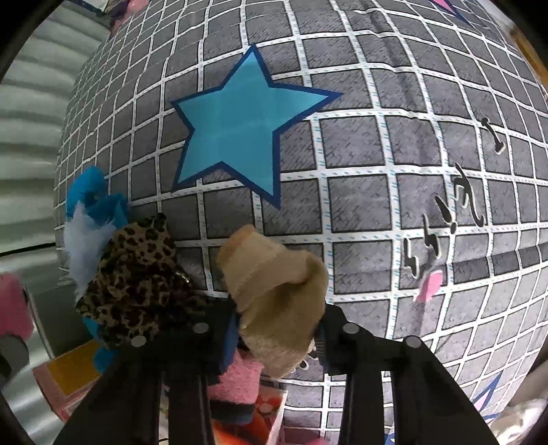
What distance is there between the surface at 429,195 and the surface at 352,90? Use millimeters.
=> ~84 millimeters
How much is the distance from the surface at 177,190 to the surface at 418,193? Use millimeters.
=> It's about 169 millimeters.
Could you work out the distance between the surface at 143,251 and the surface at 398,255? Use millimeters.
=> About 163 millimeters apart.
